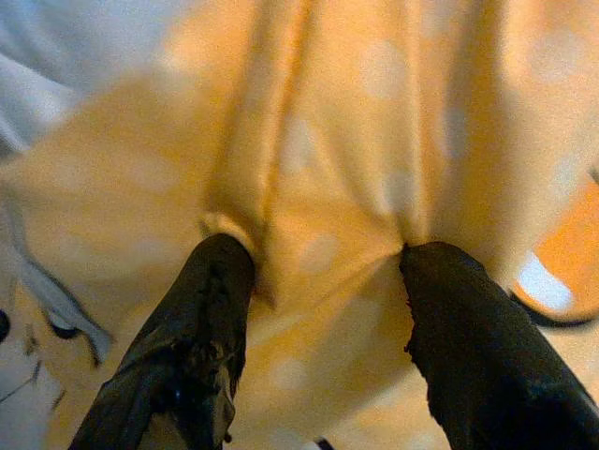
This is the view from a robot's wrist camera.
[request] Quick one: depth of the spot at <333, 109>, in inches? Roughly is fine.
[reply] ~3 inches
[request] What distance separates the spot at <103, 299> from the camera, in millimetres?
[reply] ~122 millimetres
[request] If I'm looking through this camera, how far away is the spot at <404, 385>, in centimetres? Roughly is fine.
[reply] ~11 centimetres
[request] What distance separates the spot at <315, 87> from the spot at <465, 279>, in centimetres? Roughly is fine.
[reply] ~5 centimetres
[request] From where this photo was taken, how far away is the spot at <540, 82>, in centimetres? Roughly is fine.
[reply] ~8 centimetres
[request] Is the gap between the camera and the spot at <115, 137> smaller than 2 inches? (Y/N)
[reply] N
